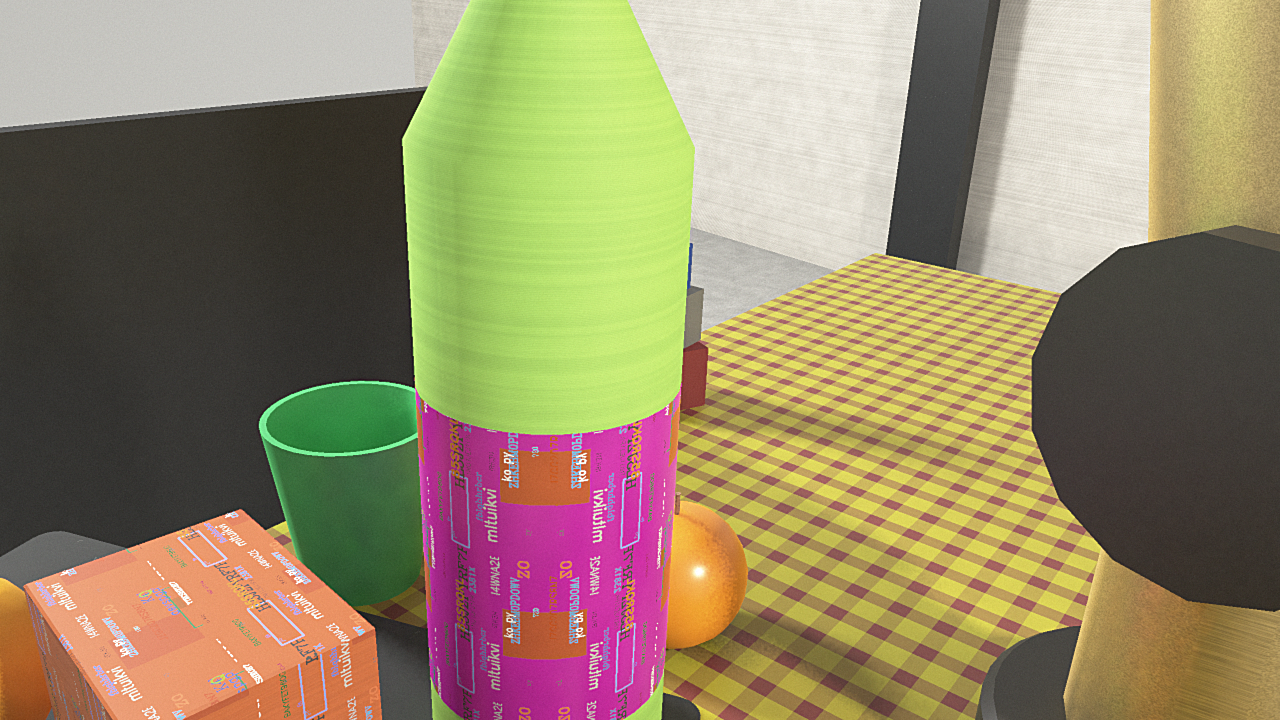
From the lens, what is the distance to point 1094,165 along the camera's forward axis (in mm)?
2735

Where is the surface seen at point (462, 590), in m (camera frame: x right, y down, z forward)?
(-0.057, 0.074, 0.320)

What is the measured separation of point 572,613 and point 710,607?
0.12m

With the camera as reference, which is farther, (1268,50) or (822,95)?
(822,95)

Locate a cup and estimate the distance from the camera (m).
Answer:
(350, 493), 0.430 m

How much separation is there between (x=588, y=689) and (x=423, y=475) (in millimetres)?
90

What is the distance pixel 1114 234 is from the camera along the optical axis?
107.80 inches

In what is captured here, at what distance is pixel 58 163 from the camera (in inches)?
27.14

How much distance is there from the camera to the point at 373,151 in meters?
0.90

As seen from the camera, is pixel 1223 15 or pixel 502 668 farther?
pixel 502 668

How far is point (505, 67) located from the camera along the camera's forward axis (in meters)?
0.26

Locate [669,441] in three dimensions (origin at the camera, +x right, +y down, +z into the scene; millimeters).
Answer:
(10, 26, 320)

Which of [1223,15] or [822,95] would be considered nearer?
[1223,15]

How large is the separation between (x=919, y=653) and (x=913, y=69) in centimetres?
264.8

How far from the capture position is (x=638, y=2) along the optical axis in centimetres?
387.5

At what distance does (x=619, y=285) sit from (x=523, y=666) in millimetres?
132

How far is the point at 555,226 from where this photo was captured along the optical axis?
0.873 ft

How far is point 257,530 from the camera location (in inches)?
13.73
